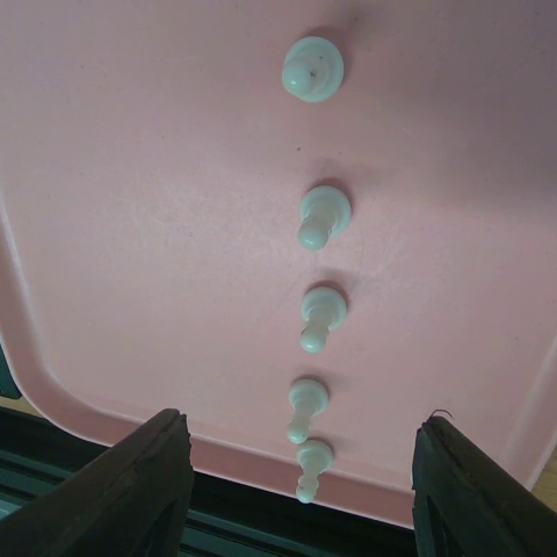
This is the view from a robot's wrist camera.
Robot, how far forward along the tool axis is the pink tray near 129,157 from your fingertips?
7.8 centimetres ahead.
Robot, how far forward along the tool axis is the white pawn near 315,455 from your fingertips?
6.9 centimetres ahead.
sideways offset the pink tray near 129,157 vs gripper
Roughly 5.9 centimetres to the left.
Side offset from my fingertips to the white pawn near 315,455?
0.4 centimetres to the right, roughly.
